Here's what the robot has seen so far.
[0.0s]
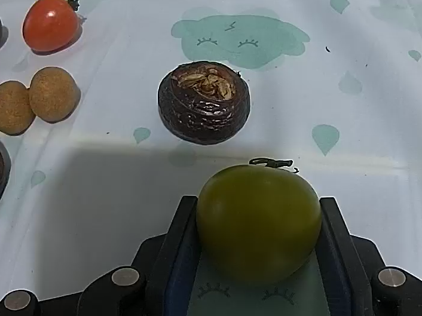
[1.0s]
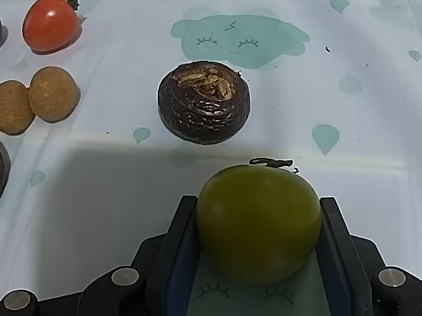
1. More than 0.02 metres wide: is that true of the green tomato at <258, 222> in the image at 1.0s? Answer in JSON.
{"value": true}
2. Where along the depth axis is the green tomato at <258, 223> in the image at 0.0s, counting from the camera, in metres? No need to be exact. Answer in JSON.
{"value_m": 0.10}
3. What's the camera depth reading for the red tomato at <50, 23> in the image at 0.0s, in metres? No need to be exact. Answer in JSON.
{"value_m": 0.17}
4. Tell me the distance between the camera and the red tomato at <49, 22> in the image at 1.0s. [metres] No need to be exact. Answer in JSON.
{"value_m": 0.17}
